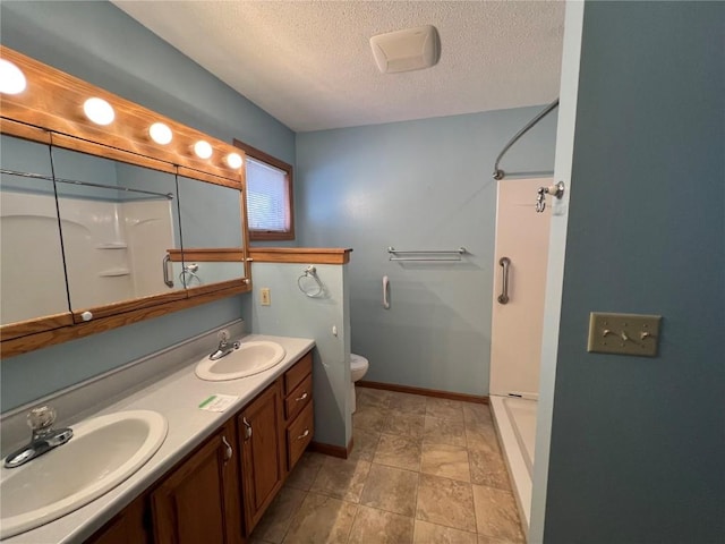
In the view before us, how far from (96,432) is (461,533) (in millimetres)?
1729

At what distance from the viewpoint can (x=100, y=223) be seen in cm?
117

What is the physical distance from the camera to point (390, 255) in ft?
9.00

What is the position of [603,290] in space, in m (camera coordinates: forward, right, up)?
(0.83, 0.71, -0.06)

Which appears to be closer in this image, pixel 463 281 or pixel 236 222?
pixel 236 222

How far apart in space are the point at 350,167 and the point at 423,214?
0.86 metres

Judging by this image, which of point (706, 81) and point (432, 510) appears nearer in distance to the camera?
point (706, 81)

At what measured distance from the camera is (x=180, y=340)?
1557mm

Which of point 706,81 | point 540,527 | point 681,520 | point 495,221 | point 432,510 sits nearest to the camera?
point 706,81

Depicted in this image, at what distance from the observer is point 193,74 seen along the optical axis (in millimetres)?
1685

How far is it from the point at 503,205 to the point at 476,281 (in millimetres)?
699

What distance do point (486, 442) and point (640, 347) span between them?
172 centimetres

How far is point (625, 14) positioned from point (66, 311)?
78.1 inches

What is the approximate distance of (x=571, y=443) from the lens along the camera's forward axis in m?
0.91

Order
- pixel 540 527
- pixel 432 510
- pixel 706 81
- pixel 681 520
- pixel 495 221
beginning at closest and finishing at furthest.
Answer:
pixel 706 81 → pixel 681 520 → pixel 540 527 → pixel 432 510 → pixel 495 221

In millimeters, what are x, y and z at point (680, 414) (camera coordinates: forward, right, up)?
(821, 930, -416)

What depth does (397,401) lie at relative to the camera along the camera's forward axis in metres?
2.69

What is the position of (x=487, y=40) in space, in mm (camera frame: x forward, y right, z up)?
(1555, 694, 1285)

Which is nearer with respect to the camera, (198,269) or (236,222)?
(198,269)

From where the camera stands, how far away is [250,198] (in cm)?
231

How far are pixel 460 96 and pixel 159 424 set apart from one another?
2.68 metres

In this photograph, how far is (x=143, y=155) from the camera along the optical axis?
1319 mm

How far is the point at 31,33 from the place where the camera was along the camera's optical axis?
40.0 inches
